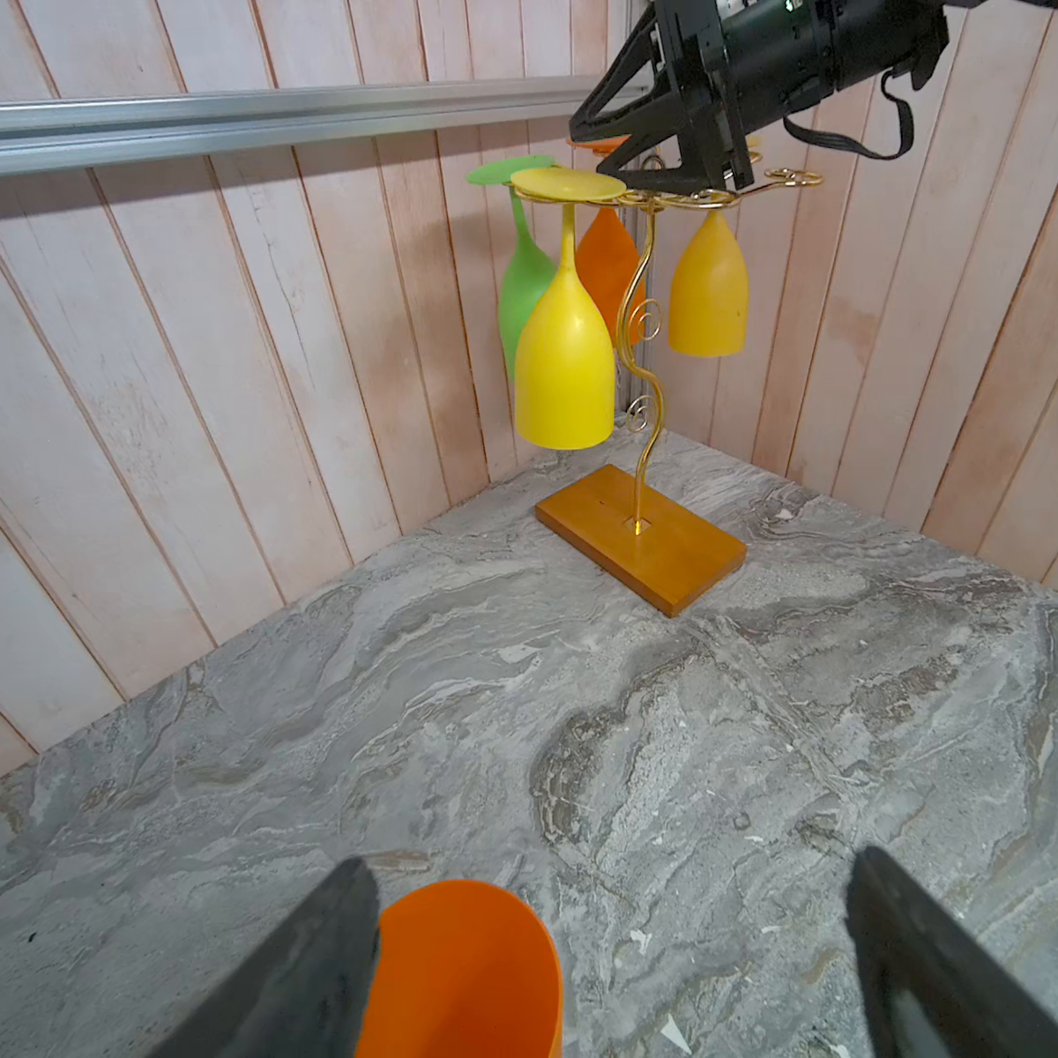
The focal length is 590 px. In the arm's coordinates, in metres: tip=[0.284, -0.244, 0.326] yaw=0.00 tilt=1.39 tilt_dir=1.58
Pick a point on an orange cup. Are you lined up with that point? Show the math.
Orange cup: at (465, 994)
Going straight down, the gripper lands: below the image
Offset right in the image ≈ -0.065 m
Offset up in the image ≈ 0.051 m
Image right, in the arm's axes = (cos(yaw), sin(yaw)) = (cos(0.00), sin(0.00)) = (1.000, 0.000)
Image up, in the arm's axes = (-sin(yaw), cos(yaw)) = (0.000, 1.000)
Move = offset right × image right + offset up × image up = -0.065 × (1.000, 0.000) + 0.051 × (0.000, 1.000) = (-0.065, 0.051) m
Target = tip + move = (0.284, -0.244) + (-0.065, 0.051) = (0.219, -0.193) m
Distance to move = √((-0.065)² + 0.051²) = 0.083 m
Lined up (within 0.02 m)? 0.083 ≥ 0.02, so no
